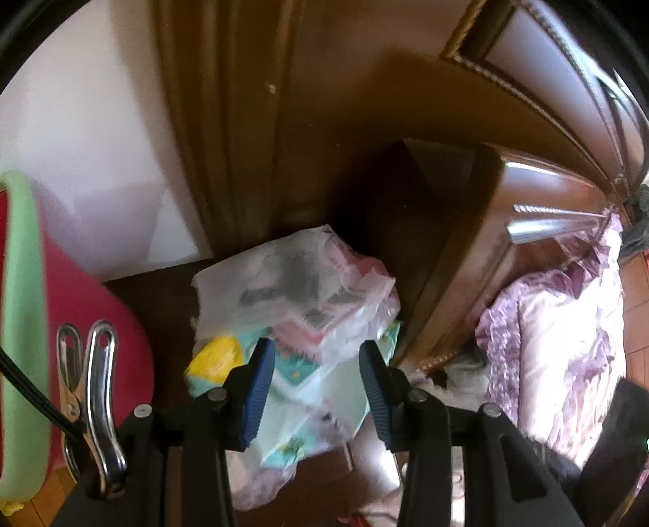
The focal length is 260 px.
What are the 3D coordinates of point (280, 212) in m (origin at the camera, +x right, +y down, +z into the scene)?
(-0.039, -0.047, 0.228)

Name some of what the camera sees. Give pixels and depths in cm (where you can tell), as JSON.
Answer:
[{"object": "dark wooden nightstand", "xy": [159, 295], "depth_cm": 29.1}, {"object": "clear plastic bag", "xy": [292, 283]}]

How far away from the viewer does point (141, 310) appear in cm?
27.8

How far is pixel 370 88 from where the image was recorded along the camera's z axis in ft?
0.431

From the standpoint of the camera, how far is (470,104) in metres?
0.150

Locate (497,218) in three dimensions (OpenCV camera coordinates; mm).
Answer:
(115, -32, 142)

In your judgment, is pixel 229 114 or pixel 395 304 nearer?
pixel 229 114

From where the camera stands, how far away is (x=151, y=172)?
16.3 cm

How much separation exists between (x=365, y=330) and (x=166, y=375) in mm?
249

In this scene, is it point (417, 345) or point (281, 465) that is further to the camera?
point (417, 345)

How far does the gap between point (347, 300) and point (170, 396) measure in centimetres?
24.6

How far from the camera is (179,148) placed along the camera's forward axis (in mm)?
117

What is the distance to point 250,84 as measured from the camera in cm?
10.1

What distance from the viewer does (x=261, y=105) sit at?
0.383ft

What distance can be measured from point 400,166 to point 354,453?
32.9 centimetres

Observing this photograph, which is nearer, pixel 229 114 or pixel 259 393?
pixel 259 393

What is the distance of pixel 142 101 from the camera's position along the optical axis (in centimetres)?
10.8

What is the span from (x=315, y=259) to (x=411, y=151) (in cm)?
12.6
